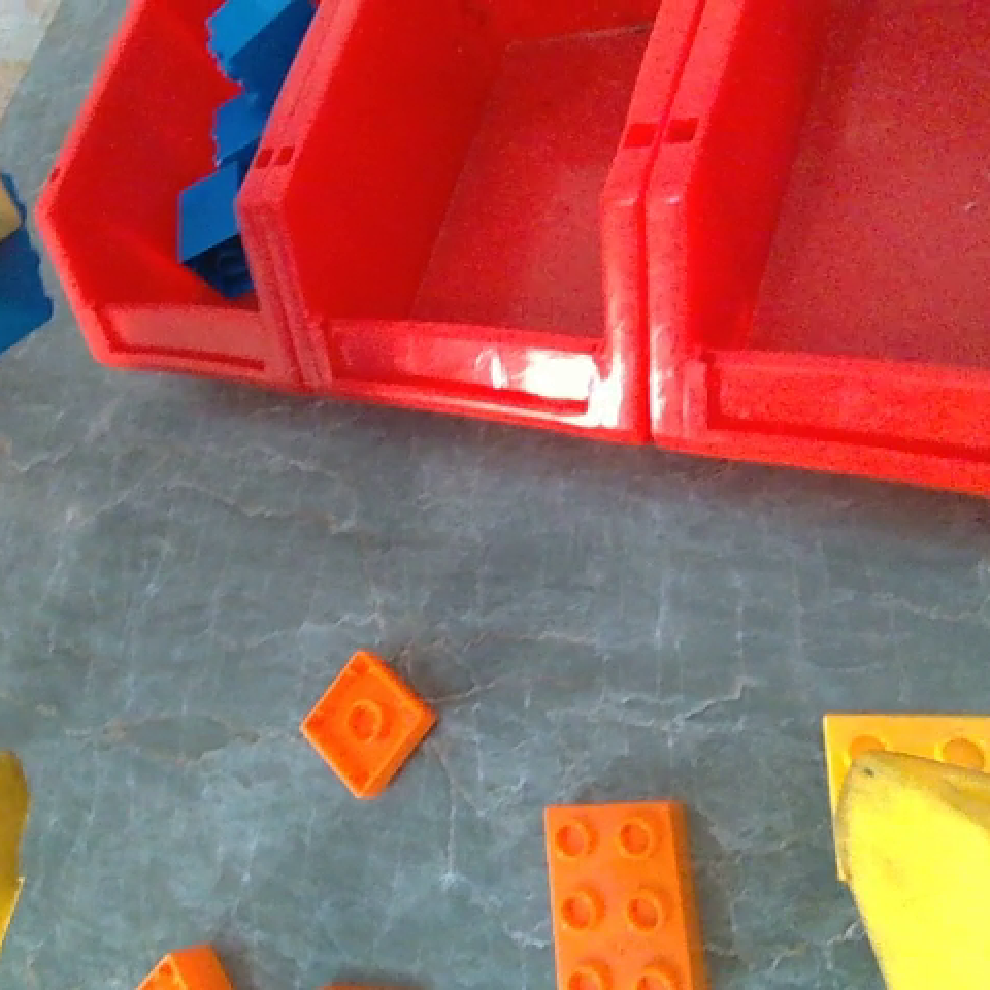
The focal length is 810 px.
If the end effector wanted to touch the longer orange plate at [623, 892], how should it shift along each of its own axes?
Right 0.046 m, down 0.098 m, forward 0.061 m.
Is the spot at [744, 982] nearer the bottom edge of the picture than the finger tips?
Yes.
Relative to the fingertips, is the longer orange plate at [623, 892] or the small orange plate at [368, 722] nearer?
The longer orange plate.
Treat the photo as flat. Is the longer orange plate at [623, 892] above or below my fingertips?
Below.
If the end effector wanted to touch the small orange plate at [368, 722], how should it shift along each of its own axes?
Left 0.020 m, down 0.102 m, forward 0.124 m.
